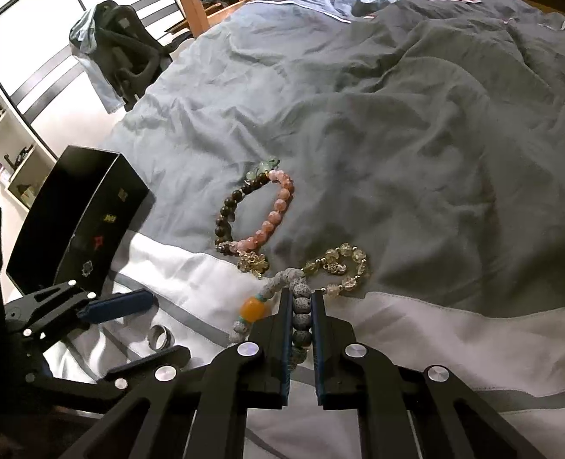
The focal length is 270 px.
Query: Find a white striped cloth and give the pixel.
Result: 453,344
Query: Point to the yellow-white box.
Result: I can't spot any yellow-white box.
Query: Find a grey duvet. Give the pixel, then the depth in inches.
Result: 432,128, 6 in
